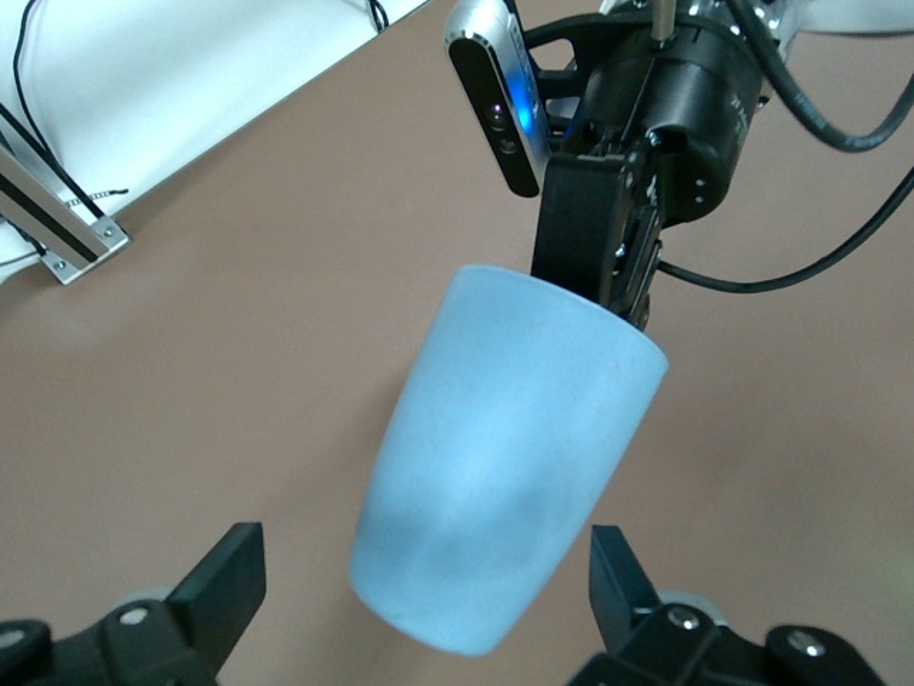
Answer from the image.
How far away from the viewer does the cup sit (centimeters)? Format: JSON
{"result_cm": 18.1}

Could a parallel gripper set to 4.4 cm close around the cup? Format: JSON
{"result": false}

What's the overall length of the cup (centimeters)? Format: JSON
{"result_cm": 12.1}

